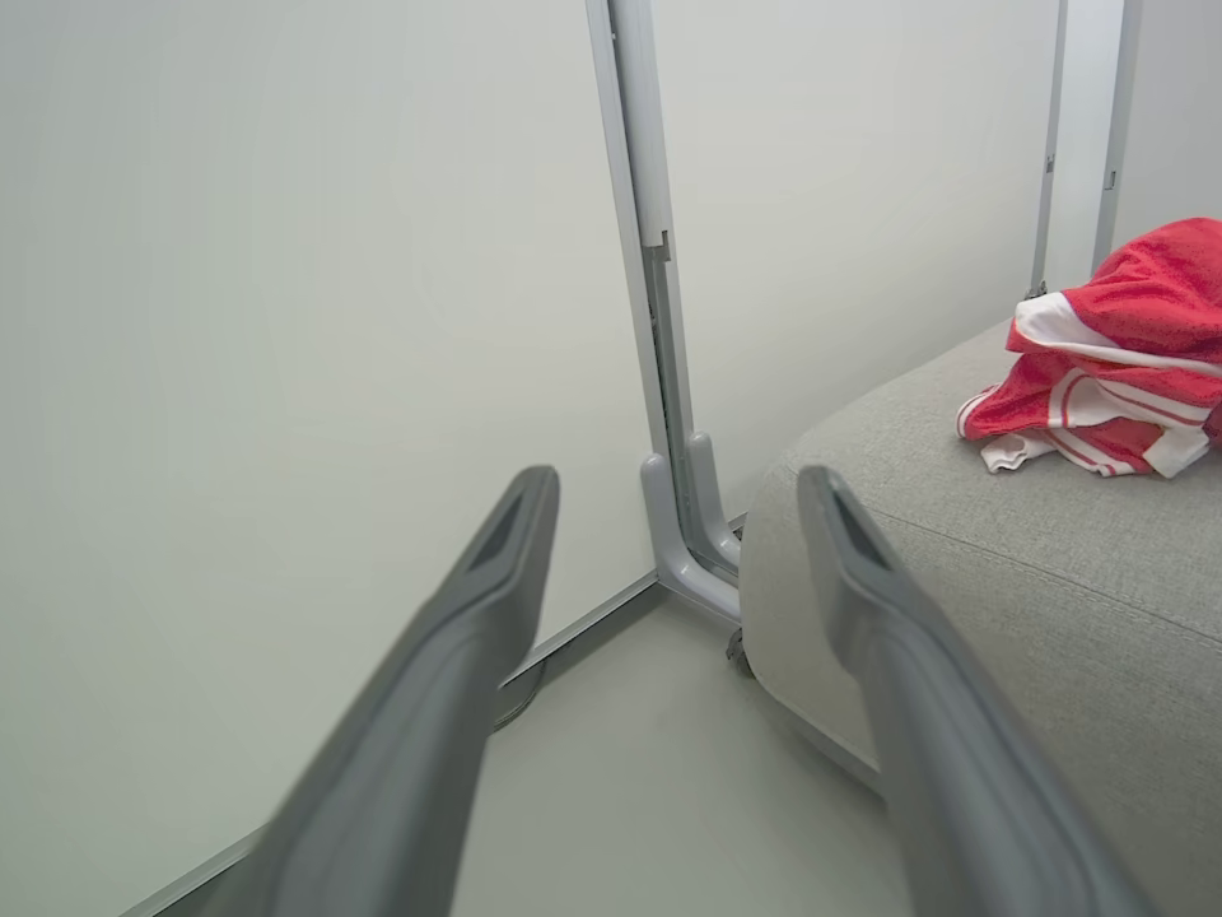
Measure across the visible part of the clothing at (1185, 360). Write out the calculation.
True span ~ 15.2 cm
Endpoints: (1181, 221), (1188, 465)
Span in pixels = sqrt((1188 - 1181)**2 + (465 - 221)**2) = 244 px
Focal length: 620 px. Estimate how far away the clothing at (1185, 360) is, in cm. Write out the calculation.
Depth = focal length * true span / span in pixels = 620 * 15.2 / 244 = 38.6 cm
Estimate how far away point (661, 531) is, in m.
0.828
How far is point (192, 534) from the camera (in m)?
0.470
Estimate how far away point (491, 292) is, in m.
0.592
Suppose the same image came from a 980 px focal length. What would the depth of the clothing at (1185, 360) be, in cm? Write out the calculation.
Depth = focal length * true span / span in pixels = 980 * 15.2 / 244 = 61.0 cm
